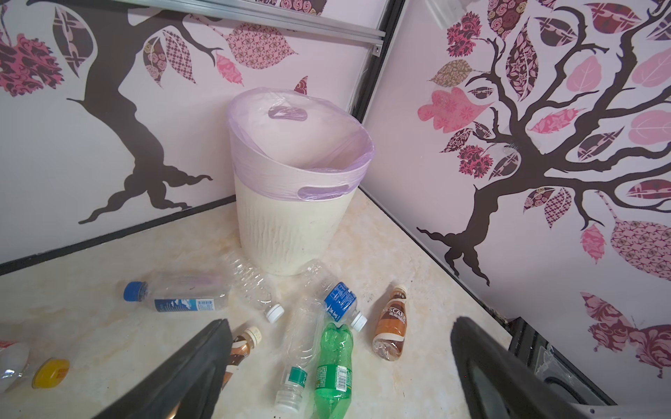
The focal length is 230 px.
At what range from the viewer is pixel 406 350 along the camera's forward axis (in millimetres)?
507

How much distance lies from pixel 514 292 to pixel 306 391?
60.1 cm

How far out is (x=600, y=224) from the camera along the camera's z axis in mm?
490

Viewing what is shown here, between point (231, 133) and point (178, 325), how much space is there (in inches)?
13.15

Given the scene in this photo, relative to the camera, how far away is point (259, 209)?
407 millimetres

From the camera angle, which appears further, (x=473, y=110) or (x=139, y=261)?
(x=473, y=110)

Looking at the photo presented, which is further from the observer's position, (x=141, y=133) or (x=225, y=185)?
(x=225, y=185)

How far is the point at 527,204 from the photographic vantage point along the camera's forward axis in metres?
0.571

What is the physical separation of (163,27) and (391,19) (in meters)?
0.547

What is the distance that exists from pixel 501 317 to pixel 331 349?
0.552m

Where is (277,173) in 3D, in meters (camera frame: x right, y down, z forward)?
(-0.088, -0.038, 0.341)

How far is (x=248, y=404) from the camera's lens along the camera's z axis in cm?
37.5

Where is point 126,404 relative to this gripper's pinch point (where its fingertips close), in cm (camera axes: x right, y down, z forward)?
(-5.2, -0.4, -3.8)

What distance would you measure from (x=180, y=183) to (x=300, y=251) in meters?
0.345

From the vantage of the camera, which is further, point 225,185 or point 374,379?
point 225,185

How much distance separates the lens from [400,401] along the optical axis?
0.438 meters

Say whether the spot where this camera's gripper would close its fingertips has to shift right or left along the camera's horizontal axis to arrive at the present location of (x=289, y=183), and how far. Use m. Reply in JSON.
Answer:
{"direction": "left", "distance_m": 0.073}

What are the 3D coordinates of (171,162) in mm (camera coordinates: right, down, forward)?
(-375, -81, 527)

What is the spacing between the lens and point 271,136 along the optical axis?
0.538 metres

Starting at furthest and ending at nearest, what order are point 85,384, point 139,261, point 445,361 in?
1. point 445,361
2. point 139,261
3. point 85,384

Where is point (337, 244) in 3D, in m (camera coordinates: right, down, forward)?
(-0.001, 0.113, 0.652)

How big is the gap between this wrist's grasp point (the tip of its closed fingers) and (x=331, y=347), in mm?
384

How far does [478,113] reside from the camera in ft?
1.943

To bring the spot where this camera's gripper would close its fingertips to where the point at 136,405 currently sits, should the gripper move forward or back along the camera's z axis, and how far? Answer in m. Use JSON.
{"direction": "back", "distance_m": 0.038}

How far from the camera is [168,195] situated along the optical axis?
56.3 centimetres

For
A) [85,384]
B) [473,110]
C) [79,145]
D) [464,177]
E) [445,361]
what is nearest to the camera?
[85,384]

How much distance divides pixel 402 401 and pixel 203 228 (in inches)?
21.43
